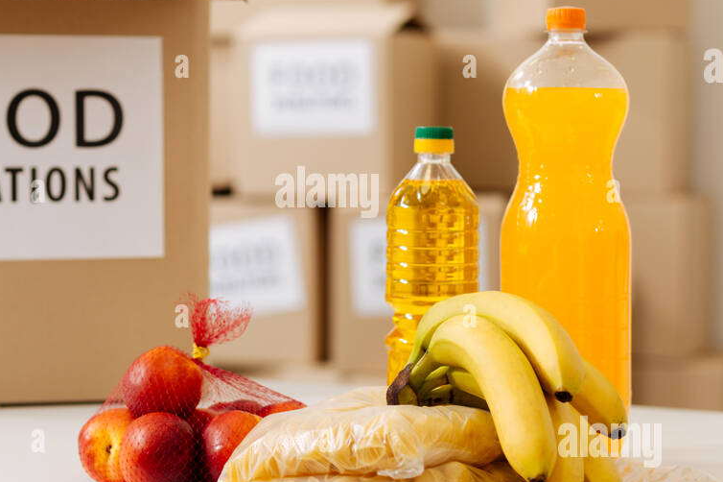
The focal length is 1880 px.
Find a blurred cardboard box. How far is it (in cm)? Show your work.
Pixel: (640, 132)
Opposite edges: (438, 94), (689, 114)
Apparent span = √((689 − 438)² + (114 − 94)²) = 252 px
Real span ≈ 48.4 cm
Depth = focal length × real span ÷ apparent span = 1880 × 48.4 ÷ 252 = 361.1 cm
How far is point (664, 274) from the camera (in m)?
3.49
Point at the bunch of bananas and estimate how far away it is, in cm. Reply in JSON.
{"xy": [521, 394], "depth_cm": 131.9}
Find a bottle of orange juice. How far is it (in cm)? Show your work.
Pixel: (571, 196)
Opposite edges: (552, 8), (627, 405)
Apparent span = √((627 − 552)² + (405 − 8)²) = 404 px
Real span ≈ 33.2 cm
Depth = focal length × real span ÷ apparent span = 1880 × 33.2 ÷ 404 = 154.5 cm
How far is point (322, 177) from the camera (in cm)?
342.7
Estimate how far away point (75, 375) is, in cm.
181.9
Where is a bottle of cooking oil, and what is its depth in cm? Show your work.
Pixel: (430, 240)
Opposite edges: (389, 383), (447, 126)
Apparent span = √((447 − 389)² + (383 − 126)²) = 263 px
Real span ≈ 23.1 cm
Depth = focal length × real span ÷ apparent span = 1880 × 23.1 ÷ 263 = 165.1 cm
